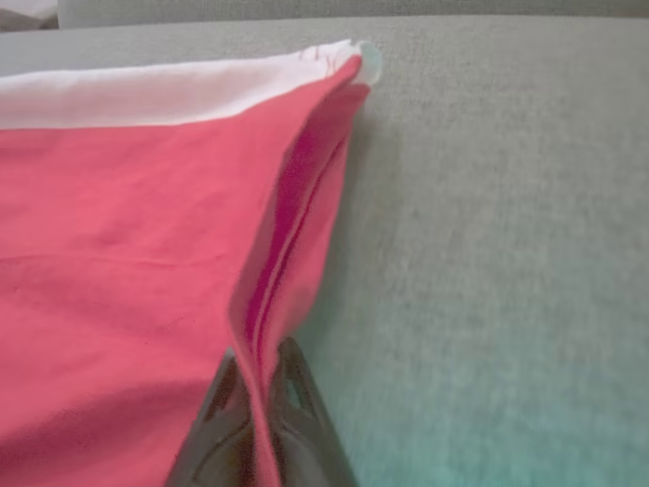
Between point 408,160 and point 106,122, the nearer to the camera turns out to be point 408,160.
The straight-line distance between point 408,160 and point 154,302 is 8 centimetres.
In this photo, of point 154,302 and point 637,174, the one closer to the camera is point 154,302.
From where the picture was taken, point 612,398 is about 9 centimetres away.
The depth of point 499,304 is 11 centimetres.
The depth of point 155,429 is 8 centimetres.
